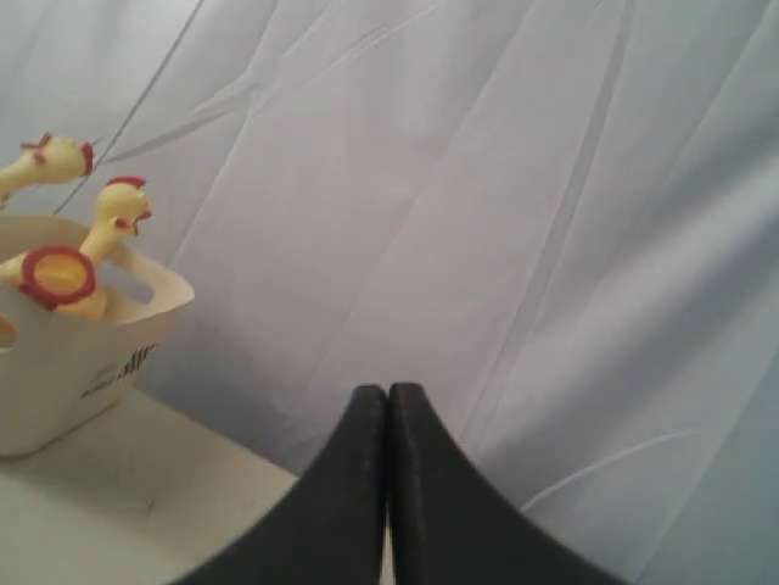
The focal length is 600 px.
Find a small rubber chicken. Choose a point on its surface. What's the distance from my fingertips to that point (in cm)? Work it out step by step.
Where the fingertips would meet: pixel (385, 426), depth ≈ 12.0 cm
Small rubber chicken: pixel (55, 159), depth ≈ 65.0 cm
Ahead = object depth - fingertip depth = 65.0 - 12.0 = 53.0 cm
Right of the fingertips ≈ -35.6 cm
Down from the fingertips ≈ -14.8 cm
Straight-line distance = √(ahead² + right² + down²) = √(53.0² + (-35.6)² + (-14.8)²) = 65.5 cm
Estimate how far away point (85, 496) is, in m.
0.502
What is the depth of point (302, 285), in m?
0.802
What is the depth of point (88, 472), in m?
0.530
